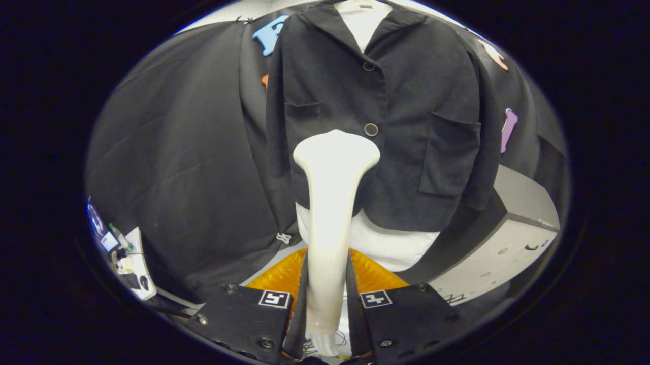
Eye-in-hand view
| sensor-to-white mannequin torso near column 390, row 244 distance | 32.1cm |
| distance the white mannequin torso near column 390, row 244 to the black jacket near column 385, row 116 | 29.1cm |
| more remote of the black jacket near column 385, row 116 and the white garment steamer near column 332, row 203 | The black jacket |
